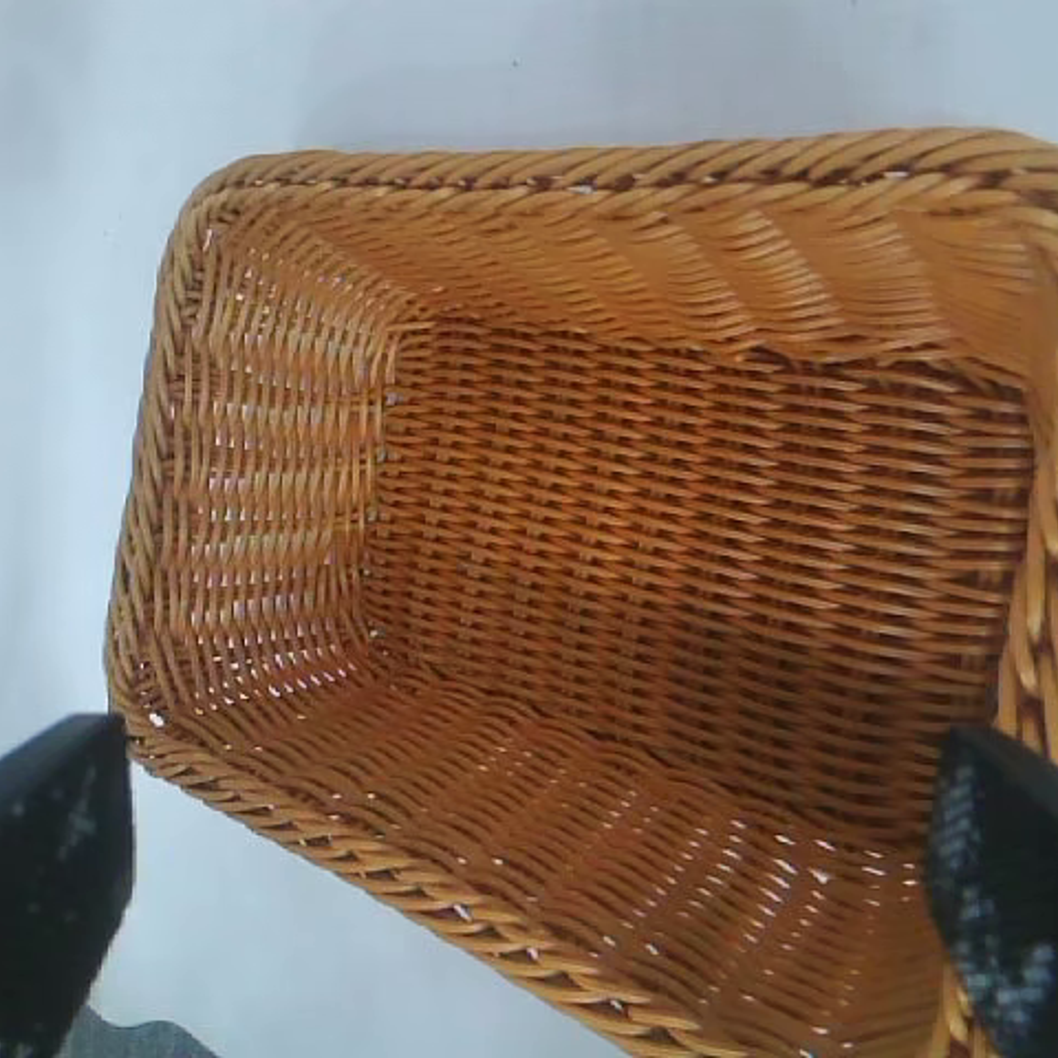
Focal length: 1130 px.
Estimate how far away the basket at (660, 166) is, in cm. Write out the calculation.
True size ≈ 18.6 cm
Edges: (556, 1007), (687, 144)
Size in pixels = √((687 − 556)² + (1007 − 144)²) = 873 px
Distance from the camera = focal length × true size ÷ size in pixels = 1130 × 18.6 ÷ 873 = 24.1 cm
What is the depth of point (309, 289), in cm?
37.0
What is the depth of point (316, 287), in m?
0.37
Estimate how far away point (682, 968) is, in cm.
24.4
